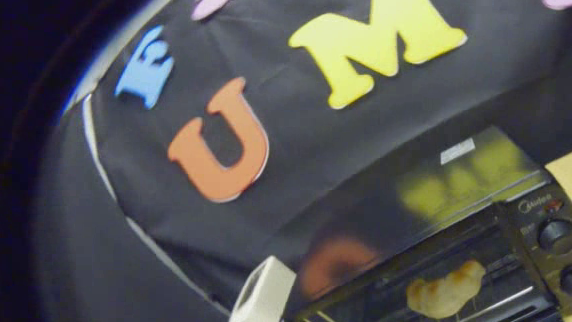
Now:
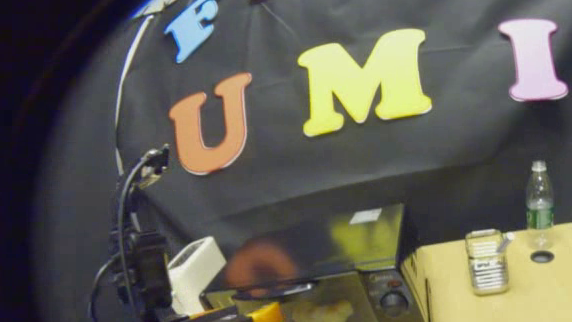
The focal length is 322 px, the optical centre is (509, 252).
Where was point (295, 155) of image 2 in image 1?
[330, 137]
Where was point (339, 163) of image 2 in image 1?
[384, 125]
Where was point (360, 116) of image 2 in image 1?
[390, 69]
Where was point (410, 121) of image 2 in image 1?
[448, 57]
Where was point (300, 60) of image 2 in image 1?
[293, 42]
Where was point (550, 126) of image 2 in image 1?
out of view
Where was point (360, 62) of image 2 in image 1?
[364, 20]
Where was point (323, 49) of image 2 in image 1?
[314, 23]
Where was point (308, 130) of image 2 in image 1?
[336, 103]
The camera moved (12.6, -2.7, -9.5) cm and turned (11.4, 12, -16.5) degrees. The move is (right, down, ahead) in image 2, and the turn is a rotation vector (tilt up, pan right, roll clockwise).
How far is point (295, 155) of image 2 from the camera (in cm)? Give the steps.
In image 1: (330, 137)
Lens distortion: too large to triangulate
Estimated depth ~ 70.5 cm
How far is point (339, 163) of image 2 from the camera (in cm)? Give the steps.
In image 1: (384, 125)
Lens distortion: too large to triangulate
Estimated depth ~ 75.9 cm
